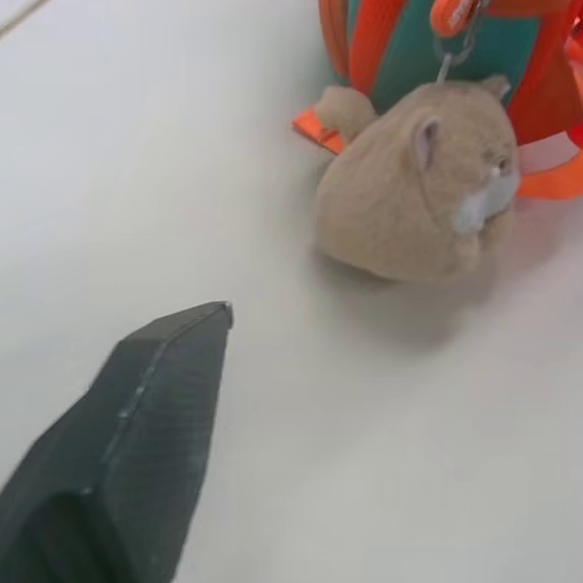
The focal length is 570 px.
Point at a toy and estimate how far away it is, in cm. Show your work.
Position in the image: (420, 197)
Edge pixels: (318, 189), (518, 175)
Apparent size = √((518 - 318)² + (189 - 175)²) = 200 px
Real size ≈ 6.9 cm
Distance = focal length · real size / apparent size = 570 · 6.9 / 200 = 19.7 cm
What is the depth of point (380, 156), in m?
0.18
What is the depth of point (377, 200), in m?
0.18
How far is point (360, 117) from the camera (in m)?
0.23
